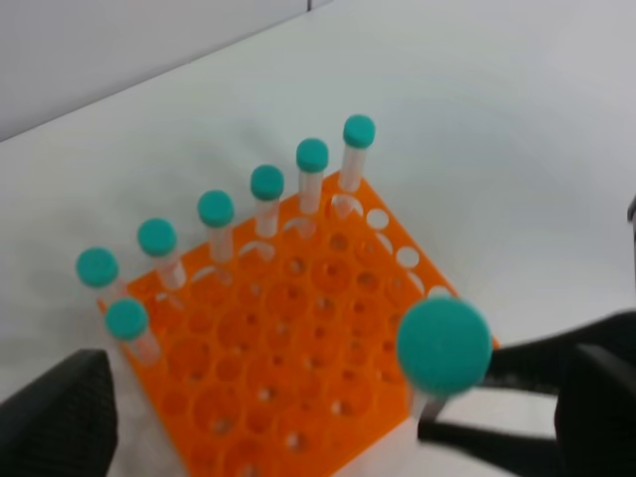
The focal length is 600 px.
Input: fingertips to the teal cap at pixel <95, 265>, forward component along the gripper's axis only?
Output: ~7.5 inches
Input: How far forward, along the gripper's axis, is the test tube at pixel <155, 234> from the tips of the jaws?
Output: ~8.3 inches
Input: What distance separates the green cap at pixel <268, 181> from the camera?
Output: ~14.5 inches
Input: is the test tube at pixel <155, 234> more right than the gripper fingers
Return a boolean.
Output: false
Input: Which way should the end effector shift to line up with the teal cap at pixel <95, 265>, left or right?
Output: left
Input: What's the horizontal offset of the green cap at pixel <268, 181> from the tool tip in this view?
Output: 1.4 inches to the left
